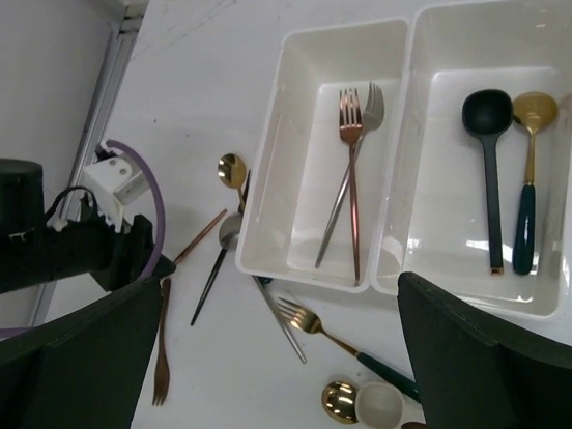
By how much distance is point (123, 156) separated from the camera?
40.8 cm

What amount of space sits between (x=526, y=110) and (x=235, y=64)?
392mm

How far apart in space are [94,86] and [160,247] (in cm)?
54.8

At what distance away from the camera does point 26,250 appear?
14.22 inches

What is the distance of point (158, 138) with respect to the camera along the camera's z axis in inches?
25.49

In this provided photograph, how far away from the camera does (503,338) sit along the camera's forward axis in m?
0.082

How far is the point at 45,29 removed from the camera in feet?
2.449

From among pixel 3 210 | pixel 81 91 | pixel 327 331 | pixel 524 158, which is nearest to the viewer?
pixel 3 210

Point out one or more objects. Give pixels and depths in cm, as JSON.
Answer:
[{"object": "silver fork", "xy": [372, 108], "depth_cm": 47.0}, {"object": "teal handle", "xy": [525, 230], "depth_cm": 36.6}, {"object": "black spoon", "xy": [487, 154], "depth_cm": 39.1}, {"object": "copper fork", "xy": [351, 174], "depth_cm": 46.6}]

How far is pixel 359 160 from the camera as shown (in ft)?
1.552

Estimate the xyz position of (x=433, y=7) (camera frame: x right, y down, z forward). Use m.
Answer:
(0.135, -0.188, 0.374)

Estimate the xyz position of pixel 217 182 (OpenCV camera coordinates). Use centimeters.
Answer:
(-9.5, -4.3, 57.0)

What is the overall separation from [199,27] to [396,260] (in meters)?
0.503

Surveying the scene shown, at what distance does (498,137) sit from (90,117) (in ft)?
2.302

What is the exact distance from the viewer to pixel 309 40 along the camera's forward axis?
0.454 meters

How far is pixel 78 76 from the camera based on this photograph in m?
0.812

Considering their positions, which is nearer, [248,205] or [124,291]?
[124,291]

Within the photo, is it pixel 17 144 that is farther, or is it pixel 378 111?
pixel 17 144
